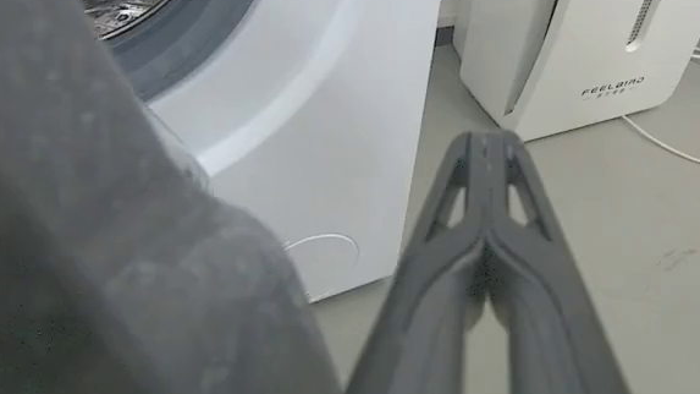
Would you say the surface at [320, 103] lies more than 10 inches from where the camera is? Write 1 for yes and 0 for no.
1

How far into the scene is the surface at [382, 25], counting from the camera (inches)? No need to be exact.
19 inches

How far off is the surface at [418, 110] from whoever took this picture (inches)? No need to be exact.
23 inches

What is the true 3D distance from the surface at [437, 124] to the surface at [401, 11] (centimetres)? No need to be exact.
52 centimetres

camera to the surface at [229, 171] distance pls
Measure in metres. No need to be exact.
0.55 metres

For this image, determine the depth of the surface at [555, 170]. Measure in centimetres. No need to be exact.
92 centimetres

